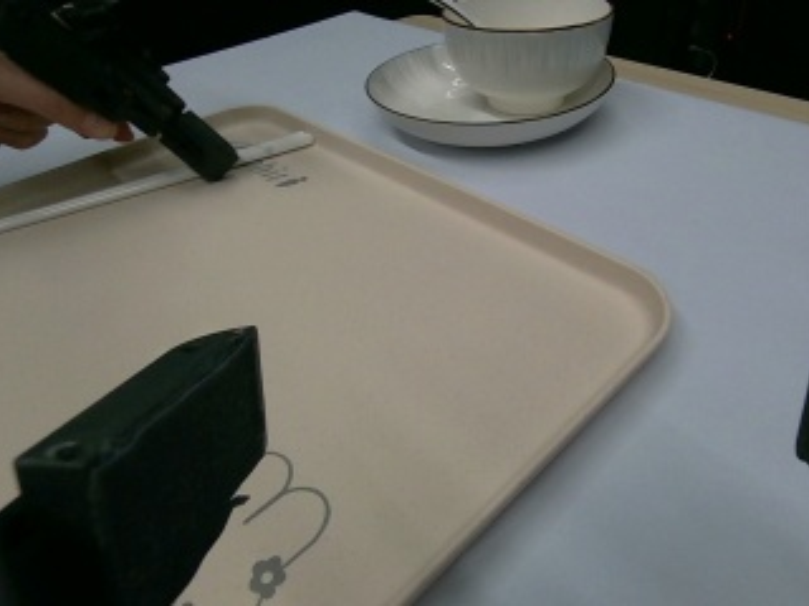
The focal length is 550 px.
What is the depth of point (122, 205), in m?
0.346
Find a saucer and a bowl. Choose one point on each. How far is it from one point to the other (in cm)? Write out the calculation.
Saucer: pixel (428, 102), depth ≈ 41.2 cm
Bowl: pixel (529, 54), depth ≈ 33.8 cm
Offset across the image ≈ 6.8 cm
Depth offset = 41.2 − 33.8 = 7.4 cm
Total distance = √(offset across the image² + depth offset²) = √(6.8² + 7.4²) = 10.0 cm
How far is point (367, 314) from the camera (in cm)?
25.4
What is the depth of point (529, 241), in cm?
28.1
